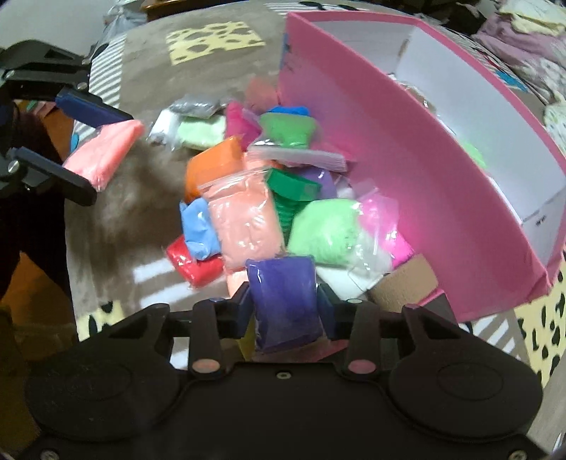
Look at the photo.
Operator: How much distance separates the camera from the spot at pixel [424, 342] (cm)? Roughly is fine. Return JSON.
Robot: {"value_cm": 6}
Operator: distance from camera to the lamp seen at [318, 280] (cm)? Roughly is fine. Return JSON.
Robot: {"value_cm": null}
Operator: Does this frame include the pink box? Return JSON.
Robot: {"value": true}
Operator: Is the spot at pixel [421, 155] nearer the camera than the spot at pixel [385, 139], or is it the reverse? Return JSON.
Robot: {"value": "spot at pixel [421, 155]"}
